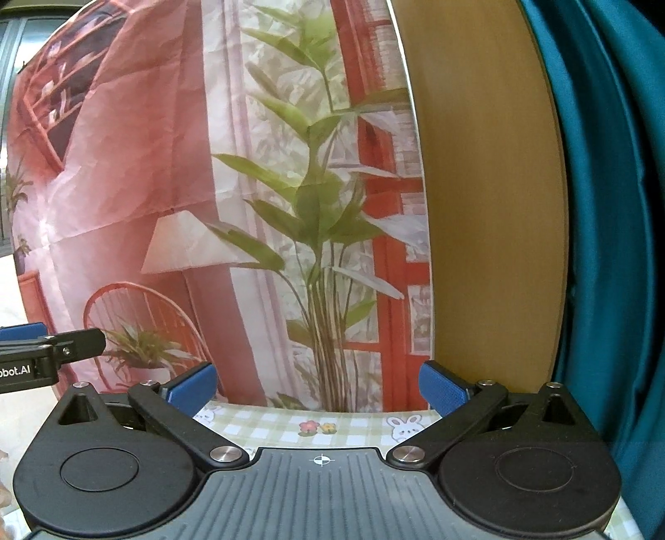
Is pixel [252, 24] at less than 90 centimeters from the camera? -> yes
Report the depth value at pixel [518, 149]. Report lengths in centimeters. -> 46.7 centimeters
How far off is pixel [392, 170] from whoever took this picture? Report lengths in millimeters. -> 521 millimeters
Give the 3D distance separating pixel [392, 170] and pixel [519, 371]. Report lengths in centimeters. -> 52.0 centimeters
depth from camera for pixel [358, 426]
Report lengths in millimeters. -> 590 millimeters
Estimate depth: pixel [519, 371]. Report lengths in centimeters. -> 58.5 centimeters
